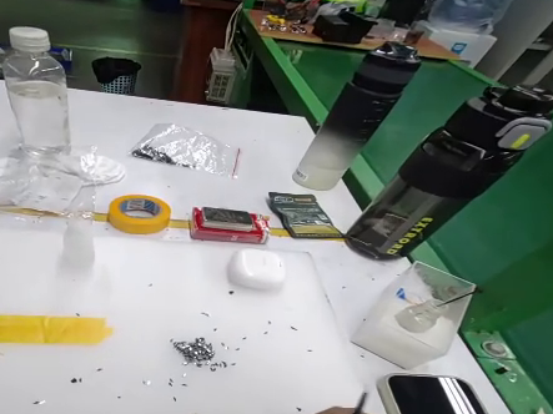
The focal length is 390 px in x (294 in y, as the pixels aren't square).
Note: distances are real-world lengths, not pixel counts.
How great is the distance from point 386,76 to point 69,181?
39.8 centimetres

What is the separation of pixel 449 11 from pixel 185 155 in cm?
166.1

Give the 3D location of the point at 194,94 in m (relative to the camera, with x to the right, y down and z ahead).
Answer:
(-0.386, -0.666, 1.906)

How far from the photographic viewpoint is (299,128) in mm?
819

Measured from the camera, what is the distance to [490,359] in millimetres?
399

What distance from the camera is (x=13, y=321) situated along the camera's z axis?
0.825 feet

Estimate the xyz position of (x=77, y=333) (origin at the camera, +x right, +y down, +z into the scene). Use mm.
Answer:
(-152, 127, 260)

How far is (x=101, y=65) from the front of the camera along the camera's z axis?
2082 millimetres

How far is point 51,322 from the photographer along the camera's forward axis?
26.1cm

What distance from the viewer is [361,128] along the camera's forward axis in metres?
0.57

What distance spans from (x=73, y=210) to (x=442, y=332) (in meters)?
0.41

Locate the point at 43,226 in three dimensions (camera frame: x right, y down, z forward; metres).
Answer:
(-0.247, 0.022, 0.376)

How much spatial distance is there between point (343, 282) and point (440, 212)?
0.438 ft

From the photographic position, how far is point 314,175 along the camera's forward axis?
2.005 feet

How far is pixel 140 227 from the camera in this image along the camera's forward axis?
421 mm

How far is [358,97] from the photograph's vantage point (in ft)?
1.79
